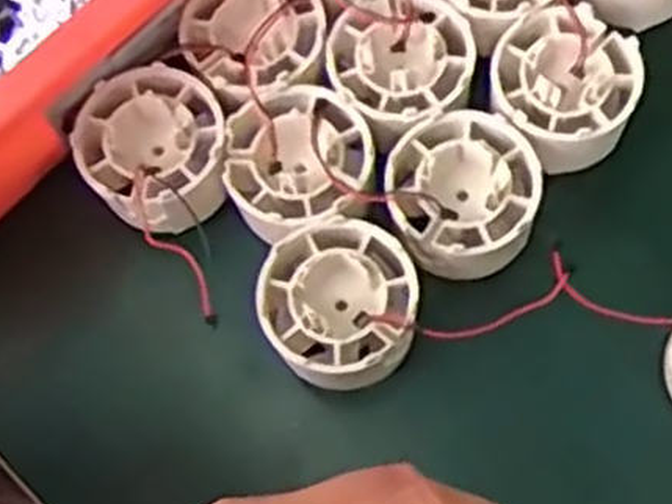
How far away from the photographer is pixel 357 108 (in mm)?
364

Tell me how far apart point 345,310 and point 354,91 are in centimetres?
8.1

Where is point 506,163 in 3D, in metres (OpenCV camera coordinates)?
(0.059, -0.031, 0.355)

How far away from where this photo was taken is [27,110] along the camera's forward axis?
33.2 cm

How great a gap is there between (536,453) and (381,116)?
13.3 cm

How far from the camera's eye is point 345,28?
1.232ft

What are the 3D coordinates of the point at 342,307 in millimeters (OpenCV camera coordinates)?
(2, 19, 353)

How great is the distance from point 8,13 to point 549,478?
0.889ft

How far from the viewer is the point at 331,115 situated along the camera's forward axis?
0.365m

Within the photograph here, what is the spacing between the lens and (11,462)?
0.398 meters

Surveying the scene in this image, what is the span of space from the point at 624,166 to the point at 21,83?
0.221 meters

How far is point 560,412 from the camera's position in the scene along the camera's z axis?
365 mm

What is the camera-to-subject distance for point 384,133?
0.359 m

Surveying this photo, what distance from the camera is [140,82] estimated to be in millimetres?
374

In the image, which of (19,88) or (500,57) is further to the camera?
(500,57)

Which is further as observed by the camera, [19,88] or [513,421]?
[513,421]

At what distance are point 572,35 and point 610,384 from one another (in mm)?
125

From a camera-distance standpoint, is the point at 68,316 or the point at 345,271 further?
the point at 68,316

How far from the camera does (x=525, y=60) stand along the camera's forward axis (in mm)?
364

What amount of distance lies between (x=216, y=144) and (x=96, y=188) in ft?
0.145

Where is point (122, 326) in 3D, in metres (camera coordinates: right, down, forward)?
(-0.080, 0.028, 0.394)
